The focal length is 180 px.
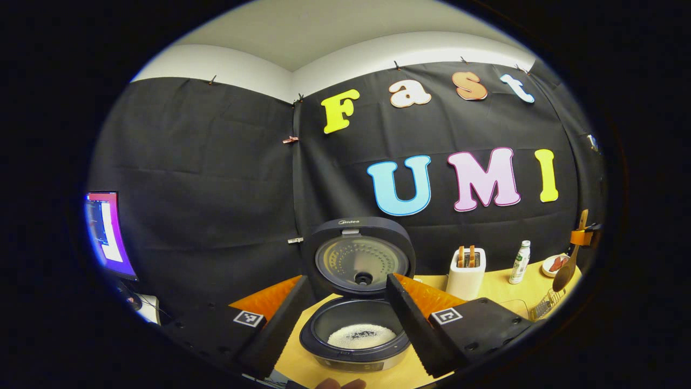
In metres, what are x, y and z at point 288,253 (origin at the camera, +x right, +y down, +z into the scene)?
(-0.339, 0.393, 0.958)

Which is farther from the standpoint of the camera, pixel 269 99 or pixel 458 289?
pixel 269 99

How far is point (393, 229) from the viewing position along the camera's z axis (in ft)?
0.943

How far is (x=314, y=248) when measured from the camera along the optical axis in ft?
1.127

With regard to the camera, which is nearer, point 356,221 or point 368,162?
point 356,221

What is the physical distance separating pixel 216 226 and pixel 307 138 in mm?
852

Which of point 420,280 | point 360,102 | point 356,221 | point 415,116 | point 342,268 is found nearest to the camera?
point 356,221

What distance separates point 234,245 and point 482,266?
3.429ft

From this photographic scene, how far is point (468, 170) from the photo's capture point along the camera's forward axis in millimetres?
655

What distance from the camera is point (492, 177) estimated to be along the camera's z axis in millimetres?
584

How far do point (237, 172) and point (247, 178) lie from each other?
2.72 inches

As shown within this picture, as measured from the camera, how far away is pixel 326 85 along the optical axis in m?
1.089

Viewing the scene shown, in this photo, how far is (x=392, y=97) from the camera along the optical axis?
0.831m

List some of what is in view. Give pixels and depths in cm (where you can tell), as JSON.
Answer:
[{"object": "rice cooker", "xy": [353, 346]}, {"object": "wire holder", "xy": [546, 305]}, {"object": "toaster", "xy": [467, 272], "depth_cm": 39.6}, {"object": "spoon", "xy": [565, 272]}, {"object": "monitor", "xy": [107, 232]}, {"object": "bottle", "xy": [520, 262]}]

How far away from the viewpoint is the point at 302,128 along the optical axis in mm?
1141

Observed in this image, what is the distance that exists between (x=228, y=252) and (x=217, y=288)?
0.758 feet

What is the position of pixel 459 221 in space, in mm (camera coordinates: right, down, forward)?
(545, 135, 677)

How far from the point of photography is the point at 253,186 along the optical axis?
860 mm
